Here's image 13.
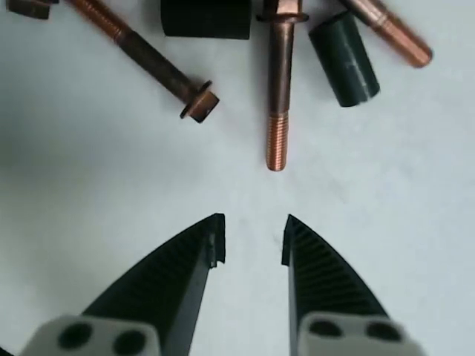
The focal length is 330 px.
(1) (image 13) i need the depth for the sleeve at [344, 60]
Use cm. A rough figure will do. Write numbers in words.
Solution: fourteen centimetres
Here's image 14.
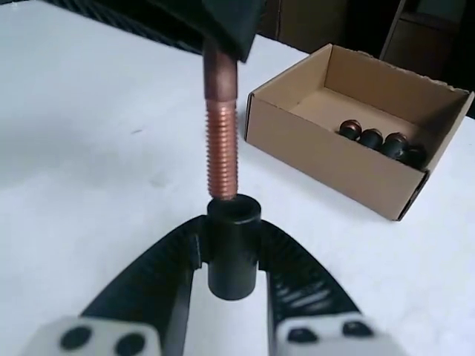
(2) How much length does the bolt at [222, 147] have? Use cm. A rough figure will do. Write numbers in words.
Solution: five centimetres
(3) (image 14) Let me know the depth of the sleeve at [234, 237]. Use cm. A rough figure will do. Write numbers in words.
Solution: twelve centimetres
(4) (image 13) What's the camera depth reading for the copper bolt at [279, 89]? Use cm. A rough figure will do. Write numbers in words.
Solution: fourteen centimetres
